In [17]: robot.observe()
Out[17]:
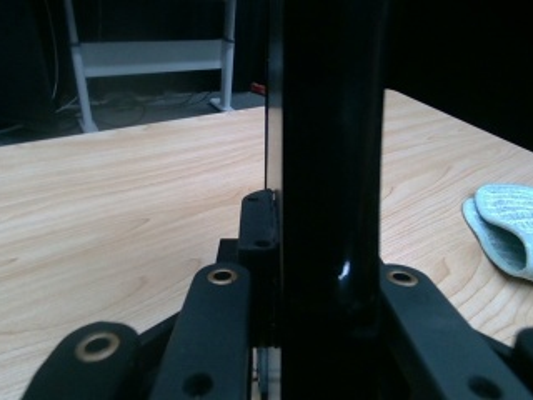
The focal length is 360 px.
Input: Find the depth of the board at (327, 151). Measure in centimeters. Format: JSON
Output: {"estimate_cm": 5.9}
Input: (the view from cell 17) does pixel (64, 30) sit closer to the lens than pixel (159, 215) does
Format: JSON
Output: {"estimate": false}
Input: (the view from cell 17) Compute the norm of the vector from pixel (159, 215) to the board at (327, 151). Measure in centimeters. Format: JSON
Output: {"estimate_cm": 26.9}
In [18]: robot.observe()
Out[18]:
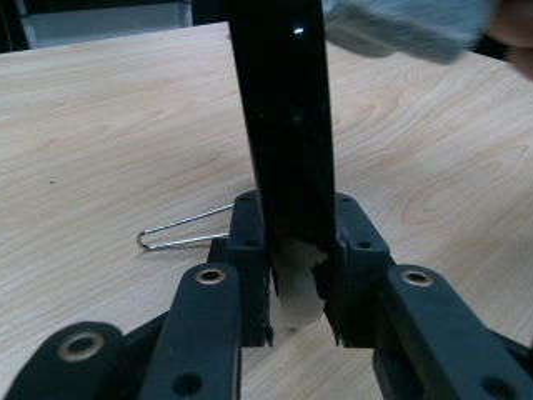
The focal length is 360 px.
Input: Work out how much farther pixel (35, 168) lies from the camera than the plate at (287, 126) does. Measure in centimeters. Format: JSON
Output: {"estimate_cm": 18.3}
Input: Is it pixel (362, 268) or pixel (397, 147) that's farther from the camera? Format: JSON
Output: {"estimate": "pixel (397, 147)"}
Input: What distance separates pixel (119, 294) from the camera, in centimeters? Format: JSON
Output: {"estimate_cm": 17.5}
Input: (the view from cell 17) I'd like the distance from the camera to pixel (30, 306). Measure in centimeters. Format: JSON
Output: {"estimate_cm": 22.2}
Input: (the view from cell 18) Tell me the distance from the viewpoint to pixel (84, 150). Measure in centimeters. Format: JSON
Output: {"estimate_cm": 26.8}
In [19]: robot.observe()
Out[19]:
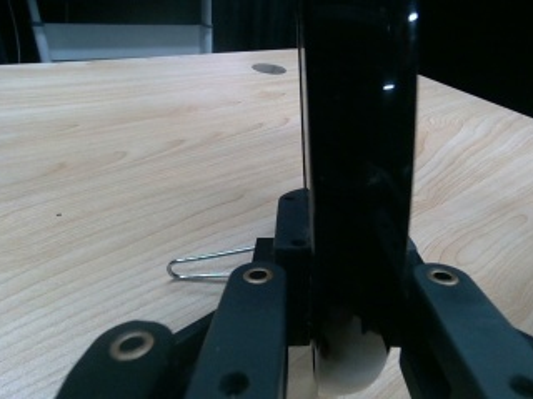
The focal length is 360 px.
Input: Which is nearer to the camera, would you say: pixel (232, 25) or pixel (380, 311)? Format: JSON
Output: {"estimate": "pixel (380, 311)"}
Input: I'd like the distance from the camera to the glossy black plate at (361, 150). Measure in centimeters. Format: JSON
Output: {"estimate_cm": 5.5}
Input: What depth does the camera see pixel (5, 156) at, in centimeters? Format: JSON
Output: {"estimate_cm": 26.8}
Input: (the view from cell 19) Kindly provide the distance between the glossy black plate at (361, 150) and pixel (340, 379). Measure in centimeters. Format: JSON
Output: {"estimate_cm": 5.1}
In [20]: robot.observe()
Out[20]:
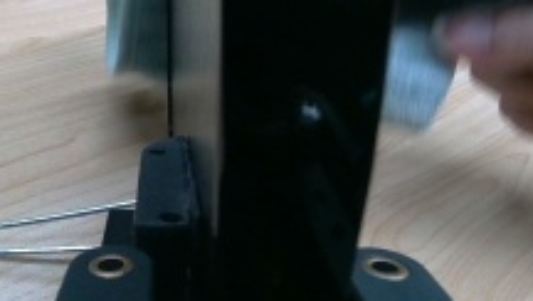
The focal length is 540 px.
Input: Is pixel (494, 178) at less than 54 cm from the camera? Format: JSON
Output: {"estimate": true}
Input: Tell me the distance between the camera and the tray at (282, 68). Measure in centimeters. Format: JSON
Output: {"estimate_cm": 5.4}
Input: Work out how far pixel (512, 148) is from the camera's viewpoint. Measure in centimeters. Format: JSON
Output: {"estimate_cm": 35.1}
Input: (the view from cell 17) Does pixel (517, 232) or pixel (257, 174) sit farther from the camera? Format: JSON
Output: {"estimate": "pixel (257, 174)"}
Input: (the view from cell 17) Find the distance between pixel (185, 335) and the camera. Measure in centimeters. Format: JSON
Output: {"estimate_cm": 5.9}
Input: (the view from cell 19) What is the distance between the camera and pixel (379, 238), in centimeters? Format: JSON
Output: {"estimate_cm": 6.0}
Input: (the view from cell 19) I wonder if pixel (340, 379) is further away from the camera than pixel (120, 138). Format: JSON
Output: {"estimate": false}
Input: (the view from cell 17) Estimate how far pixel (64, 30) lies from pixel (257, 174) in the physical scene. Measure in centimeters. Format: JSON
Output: {"estimate_cm": 146.4}
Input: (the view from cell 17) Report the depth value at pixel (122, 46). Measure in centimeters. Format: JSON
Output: {"estimate_cm": 152.5}
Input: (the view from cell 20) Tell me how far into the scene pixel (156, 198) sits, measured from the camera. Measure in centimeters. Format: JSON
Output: {"estimate_cm": 8.8}
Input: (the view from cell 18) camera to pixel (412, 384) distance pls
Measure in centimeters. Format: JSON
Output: {"estimate_cm": 6.2}
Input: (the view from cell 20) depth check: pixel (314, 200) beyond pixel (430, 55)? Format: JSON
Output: {"estimate": false}
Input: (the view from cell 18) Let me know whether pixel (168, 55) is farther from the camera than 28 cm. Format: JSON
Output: {"estimate": true}
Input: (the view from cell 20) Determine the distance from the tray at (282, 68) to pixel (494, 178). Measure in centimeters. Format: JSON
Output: {"estimate_cm": 28.8}
